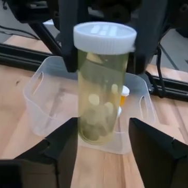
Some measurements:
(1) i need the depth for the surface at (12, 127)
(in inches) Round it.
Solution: 11
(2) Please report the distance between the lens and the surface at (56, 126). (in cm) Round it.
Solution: 25
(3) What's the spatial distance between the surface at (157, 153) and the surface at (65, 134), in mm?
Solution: 41
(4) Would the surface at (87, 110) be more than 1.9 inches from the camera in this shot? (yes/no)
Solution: yes
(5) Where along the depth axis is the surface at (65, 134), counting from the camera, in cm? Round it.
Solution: 8
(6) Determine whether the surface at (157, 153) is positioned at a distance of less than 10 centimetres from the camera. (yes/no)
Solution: yes
